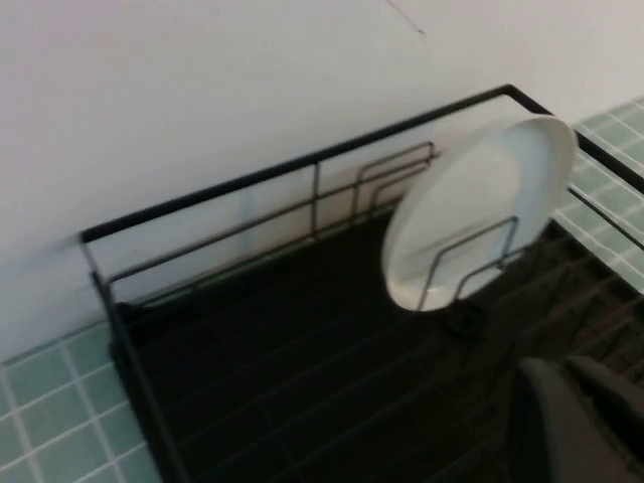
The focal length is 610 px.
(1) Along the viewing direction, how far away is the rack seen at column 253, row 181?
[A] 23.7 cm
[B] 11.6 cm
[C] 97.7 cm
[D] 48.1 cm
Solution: [D]
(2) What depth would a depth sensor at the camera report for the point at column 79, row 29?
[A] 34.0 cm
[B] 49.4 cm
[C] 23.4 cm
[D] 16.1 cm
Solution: [A]
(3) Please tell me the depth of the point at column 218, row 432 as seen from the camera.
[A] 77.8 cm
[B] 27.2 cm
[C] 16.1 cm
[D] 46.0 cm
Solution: [D]
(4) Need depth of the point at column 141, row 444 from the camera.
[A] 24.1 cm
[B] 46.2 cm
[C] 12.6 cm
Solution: [B]
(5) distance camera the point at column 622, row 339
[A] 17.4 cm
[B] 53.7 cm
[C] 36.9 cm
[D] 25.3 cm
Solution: [B]
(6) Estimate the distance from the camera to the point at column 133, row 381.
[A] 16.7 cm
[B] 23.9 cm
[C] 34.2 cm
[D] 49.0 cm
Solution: [D]
